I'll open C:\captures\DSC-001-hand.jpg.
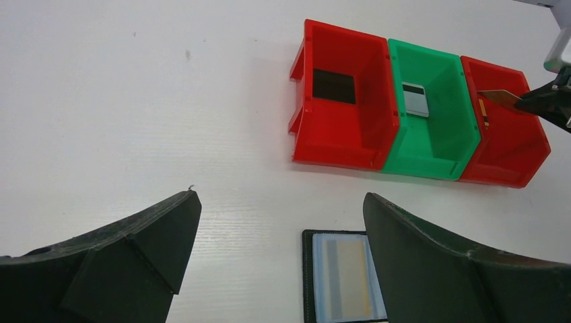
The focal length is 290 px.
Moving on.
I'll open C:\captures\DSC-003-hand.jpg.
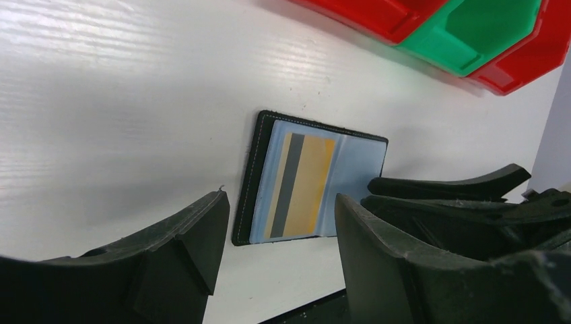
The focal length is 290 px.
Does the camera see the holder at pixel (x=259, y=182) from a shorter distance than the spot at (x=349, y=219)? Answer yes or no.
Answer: No
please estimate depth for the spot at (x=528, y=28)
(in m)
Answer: 0.256 m
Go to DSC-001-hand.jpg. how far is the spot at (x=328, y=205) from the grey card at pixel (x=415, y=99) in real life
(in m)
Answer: 0.238 m
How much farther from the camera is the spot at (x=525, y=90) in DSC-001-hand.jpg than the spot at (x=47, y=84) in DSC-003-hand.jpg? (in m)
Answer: 0.307 m
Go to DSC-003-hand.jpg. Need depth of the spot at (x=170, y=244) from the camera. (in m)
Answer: 0.081 m
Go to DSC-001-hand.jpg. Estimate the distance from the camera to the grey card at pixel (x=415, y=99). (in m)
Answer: 0.467 m
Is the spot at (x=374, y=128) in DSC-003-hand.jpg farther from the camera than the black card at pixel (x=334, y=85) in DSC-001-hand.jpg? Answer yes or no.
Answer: No
